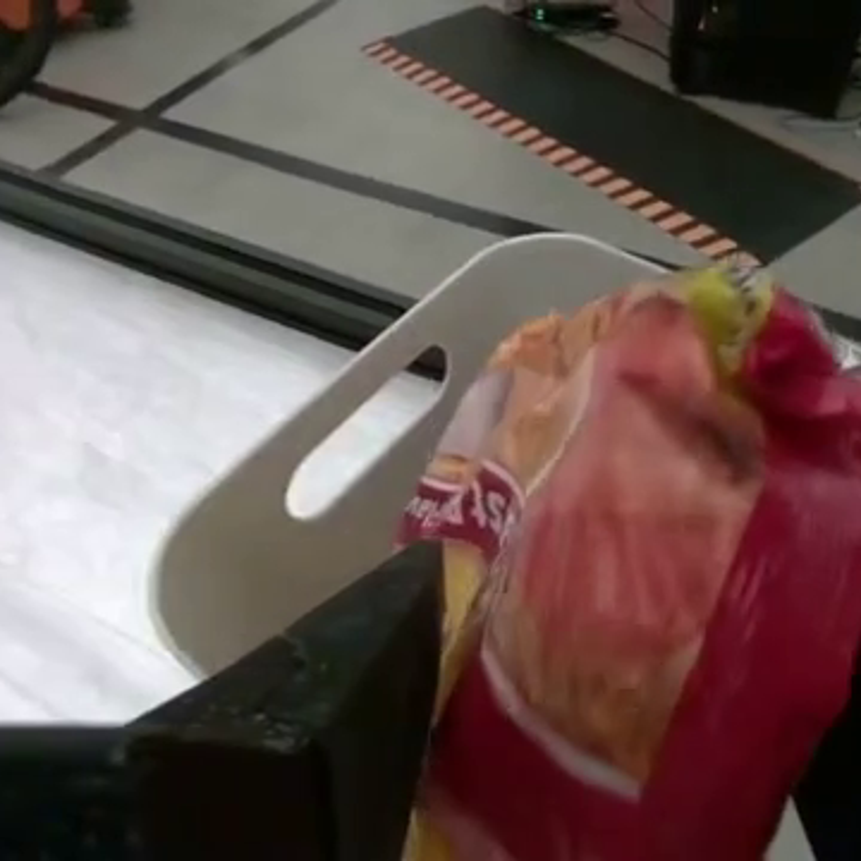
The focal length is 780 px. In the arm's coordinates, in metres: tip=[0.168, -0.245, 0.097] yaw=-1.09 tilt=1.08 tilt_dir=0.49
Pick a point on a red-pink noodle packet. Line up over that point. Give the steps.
Red-pink noodle packet: pixel (639, 551)
Where the gripper would land: (585, 565)
Offset right in the picture: about 0.002 m
Offset up in the picture: about -0.018 m
Picture right, in the arm's axes = (cos(yaw), sin(yaw)) = (cos(-1.09), sin(-1.09)) = (0.462, -0.887)
Picture up, in the arm's axes = (-sin(yaw), cos(yaw)) = (0.887, 0.462)
Move = offset right * picture right + offset up * picture up = 0.002 * (0.462, -0.887) + (-0.018) * (0.887, 0.462) = (-0.015, -0.010) m
New position = tip + move = (0.168, -0.245) + (-0.015, -0.010) = (0.153, -0.255) m
Length of the move = sqrt((-0.015)^2 + (-0.010)^2) = 0.018 m
Already lined up (within 0.02 m)? 0.018 < 0.02, so yes
